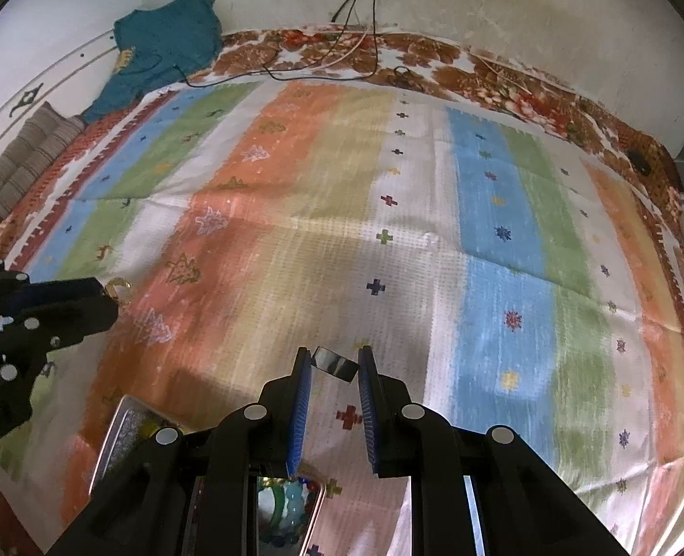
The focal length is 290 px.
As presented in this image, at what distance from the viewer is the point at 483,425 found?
0.638ft

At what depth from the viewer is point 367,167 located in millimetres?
349

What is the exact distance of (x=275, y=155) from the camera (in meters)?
0.363

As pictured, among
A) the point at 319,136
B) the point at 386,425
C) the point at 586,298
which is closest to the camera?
the point at 386,425

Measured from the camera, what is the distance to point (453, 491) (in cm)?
4.8

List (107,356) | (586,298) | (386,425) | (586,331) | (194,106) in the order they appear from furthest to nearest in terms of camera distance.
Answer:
(194,106), (586,298), (586,331), (107,356), (386,425)

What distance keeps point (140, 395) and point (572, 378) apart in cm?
40.7

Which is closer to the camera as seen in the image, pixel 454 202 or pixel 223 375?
pixel 223 375

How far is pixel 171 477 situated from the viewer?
0.156 ft

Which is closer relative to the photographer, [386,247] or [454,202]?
[386,247]

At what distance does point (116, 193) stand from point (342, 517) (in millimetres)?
481

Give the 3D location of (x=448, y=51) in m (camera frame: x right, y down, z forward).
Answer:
(0.290, -0.616, 0.578)

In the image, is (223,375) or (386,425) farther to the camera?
(223,375)

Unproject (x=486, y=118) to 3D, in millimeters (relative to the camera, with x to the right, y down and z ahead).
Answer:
(289, -321, 472)

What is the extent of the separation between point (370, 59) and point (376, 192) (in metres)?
0.512

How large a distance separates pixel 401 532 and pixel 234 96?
0.683 meters

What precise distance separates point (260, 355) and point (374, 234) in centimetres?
15.7

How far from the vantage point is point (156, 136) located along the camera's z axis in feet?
1.335

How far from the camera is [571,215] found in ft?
1.114

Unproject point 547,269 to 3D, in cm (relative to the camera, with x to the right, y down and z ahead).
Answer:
(23.9, -1.2, 28.0)

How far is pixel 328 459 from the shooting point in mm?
184

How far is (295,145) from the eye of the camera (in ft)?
1.231

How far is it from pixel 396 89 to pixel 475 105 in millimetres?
178
